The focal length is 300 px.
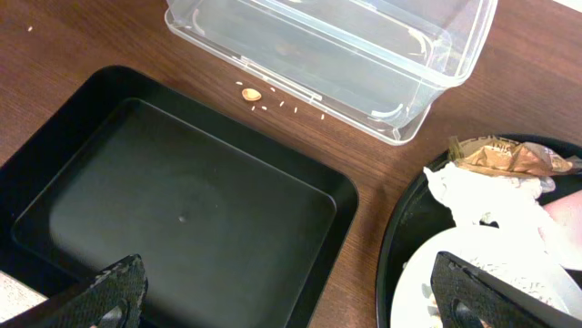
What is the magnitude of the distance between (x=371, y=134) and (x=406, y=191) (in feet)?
0.247

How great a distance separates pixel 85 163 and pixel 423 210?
0.332m

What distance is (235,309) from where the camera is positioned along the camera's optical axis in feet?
0.811

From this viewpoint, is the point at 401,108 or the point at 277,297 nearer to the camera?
the point at 277,297

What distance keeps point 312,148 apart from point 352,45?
0.111 meters

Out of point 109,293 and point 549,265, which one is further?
point 549,265

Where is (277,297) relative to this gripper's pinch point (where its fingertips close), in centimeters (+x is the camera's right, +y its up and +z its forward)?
(-1.1, -8.0, 15.9)

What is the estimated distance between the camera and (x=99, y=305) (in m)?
0.073

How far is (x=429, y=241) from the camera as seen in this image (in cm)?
26.2

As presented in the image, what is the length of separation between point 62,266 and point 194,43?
261mm

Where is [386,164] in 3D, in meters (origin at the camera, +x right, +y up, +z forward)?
(0.100, 0.000, 0.313)

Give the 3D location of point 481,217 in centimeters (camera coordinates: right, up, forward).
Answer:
(17.5, -4.9, 27.1)

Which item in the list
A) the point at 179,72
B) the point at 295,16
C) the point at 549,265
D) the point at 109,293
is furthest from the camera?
the point at 179,72

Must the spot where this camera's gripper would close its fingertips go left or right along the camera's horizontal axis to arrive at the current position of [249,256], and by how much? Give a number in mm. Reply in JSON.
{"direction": "left", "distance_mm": 37}

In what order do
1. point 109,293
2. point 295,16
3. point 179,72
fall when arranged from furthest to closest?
point 179,72 → point 295,16 → point 109,293

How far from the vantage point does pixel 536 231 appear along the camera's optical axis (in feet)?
0.863

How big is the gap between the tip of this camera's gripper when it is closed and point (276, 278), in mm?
178

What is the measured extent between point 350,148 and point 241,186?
0.399ft

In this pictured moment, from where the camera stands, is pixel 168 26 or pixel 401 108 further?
pixel 168 26

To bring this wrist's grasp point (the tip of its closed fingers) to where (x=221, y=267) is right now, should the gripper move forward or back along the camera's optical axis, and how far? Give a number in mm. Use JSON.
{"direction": "forward", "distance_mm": 163}

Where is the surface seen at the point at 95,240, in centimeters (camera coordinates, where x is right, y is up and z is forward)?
(-17.2, -6.7, 25.6)

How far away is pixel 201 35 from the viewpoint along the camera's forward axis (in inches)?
13.70

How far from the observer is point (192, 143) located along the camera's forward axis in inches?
11.70

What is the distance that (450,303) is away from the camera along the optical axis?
8.6 cm

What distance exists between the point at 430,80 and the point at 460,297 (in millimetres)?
192

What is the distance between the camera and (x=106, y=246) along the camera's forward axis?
25.5 cm

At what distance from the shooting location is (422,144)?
32.7cm
